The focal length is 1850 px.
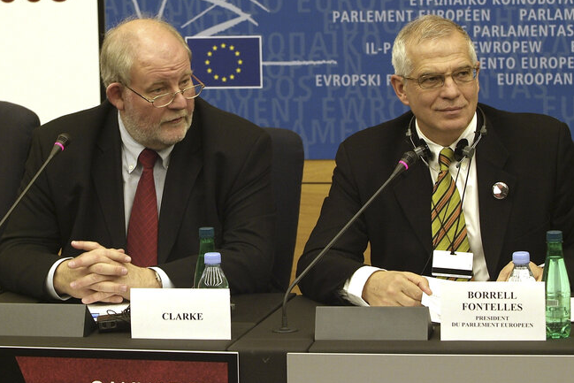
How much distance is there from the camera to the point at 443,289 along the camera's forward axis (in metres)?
3.87

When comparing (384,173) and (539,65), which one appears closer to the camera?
(384,173)

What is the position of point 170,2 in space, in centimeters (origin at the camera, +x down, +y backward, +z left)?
(-82, -801, 51)

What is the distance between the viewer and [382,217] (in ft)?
18.4

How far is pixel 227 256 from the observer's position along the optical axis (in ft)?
17.4

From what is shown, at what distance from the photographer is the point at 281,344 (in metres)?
3.96

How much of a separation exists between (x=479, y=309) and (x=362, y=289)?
3.28 ft

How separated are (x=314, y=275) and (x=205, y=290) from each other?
111cm

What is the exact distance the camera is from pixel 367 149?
5.79 m

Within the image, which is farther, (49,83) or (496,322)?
(49,83)

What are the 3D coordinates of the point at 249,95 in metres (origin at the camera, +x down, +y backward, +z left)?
(-0.42, -8.04, 0.16)

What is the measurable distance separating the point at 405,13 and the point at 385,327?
3.94 metres

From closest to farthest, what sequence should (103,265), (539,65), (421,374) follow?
(421,374) → (103,265) → (539,65)

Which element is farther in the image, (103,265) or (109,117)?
(109,117)

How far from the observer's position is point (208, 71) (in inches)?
315

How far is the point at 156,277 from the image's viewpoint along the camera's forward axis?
5054 mm

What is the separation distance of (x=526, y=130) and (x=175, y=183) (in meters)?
1.09

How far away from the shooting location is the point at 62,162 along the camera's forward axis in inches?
228

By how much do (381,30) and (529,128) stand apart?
223 centimetres

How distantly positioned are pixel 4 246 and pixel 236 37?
98.0 inches

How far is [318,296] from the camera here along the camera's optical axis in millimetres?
5022

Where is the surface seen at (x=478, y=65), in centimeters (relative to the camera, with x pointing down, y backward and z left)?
(-37, -547, -57)

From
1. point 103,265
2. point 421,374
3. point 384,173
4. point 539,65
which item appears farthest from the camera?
point 539,65
